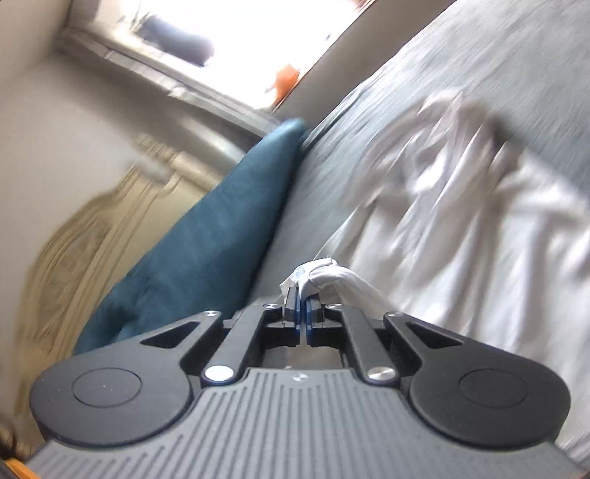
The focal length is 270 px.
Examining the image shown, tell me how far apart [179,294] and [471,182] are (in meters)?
0.729

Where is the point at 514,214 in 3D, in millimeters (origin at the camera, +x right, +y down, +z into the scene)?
(214, -22, 215)

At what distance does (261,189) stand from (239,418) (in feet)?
2.858

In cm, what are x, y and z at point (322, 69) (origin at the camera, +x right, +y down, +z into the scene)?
(12.0, -97.4, 138.7)

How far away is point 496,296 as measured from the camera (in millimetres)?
199

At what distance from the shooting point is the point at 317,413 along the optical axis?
4.7cm

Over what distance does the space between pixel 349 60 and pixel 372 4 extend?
1.234ft

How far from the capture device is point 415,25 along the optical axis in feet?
3.365

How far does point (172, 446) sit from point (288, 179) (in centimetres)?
97.2

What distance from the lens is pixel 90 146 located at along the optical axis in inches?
47.57

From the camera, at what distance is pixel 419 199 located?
1.082ft

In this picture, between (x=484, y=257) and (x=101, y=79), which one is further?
(x=101, y=79)

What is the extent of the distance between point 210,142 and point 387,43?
1203mm

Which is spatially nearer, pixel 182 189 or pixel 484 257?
pixel 484 257

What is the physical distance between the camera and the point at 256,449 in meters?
0.038

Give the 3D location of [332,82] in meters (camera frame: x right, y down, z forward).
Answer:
(0.182, -0.906, 1.426)

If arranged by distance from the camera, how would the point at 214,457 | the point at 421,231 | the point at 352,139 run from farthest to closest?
the point at 352,139 > the point at 421,231 > the point at 214,457

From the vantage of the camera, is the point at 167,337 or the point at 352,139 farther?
the point at 352,139

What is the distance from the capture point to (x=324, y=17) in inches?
59.43

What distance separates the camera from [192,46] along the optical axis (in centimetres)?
162.5

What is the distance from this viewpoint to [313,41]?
5.494ft

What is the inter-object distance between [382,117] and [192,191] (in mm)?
1156

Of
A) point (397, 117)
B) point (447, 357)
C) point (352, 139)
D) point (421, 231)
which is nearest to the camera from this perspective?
point (447, 357)
